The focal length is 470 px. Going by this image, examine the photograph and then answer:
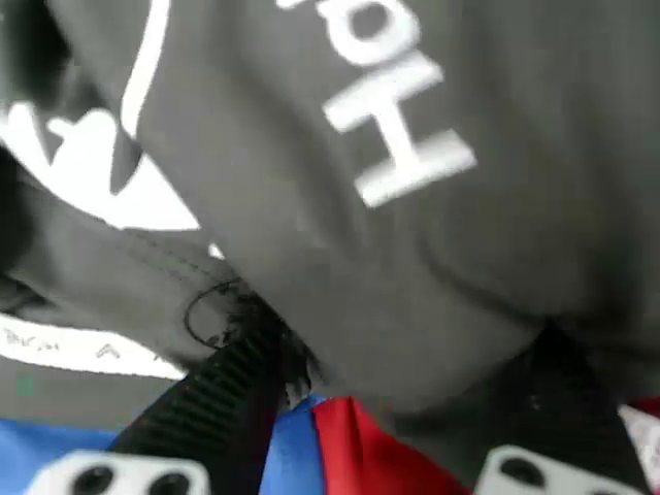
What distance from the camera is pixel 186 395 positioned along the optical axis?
9.3 cm

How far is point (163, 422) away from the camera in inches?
3.43

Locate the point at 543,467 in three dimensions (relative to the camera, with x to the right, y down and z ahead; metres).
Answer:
(0.033, 0.033, 0.069)

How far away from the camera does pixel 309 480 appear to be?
0.437 feet

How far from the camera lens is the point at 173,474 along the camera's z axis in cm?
7.2

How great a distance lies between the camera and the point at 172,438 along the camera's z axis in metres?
0.084

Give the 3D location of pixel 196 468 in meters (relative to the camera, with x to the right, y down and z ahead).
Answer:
(-0.019, 0.035, 0.072)

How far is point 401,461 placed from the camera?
0.132 m

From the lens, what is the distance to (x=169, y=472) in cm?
7.2

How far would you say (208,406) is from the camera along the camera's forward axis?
9.2 centimetres

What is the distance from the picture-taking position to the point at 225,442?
0.084m

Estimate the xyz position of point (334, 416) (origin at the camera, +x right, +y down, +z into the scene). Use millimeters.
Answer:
(4, 48, 130)
